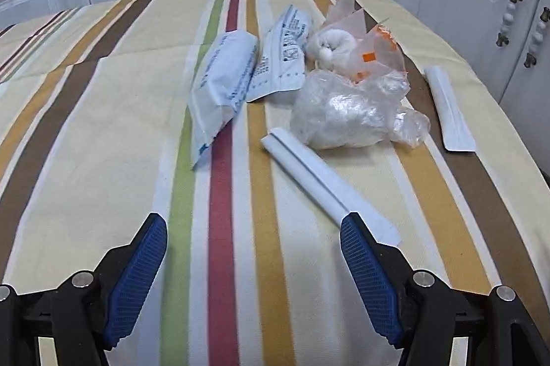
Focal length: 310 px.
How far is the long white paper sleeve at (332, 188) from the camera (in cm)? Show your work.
Actual size ≈ 1.8 cm
Edge pixels: (317, 205), (342, 178)
Apparent size = √((342 - 317)² + (205 - 178)²) = 37 px
Distance from the camera = focal length × actual size / apparent size = 310 × 1.8 / 37 = 15.1 cm
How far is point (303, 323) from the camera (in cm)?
10.5
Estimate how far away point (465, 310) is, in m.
0.062
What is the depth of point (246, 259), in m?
0.127
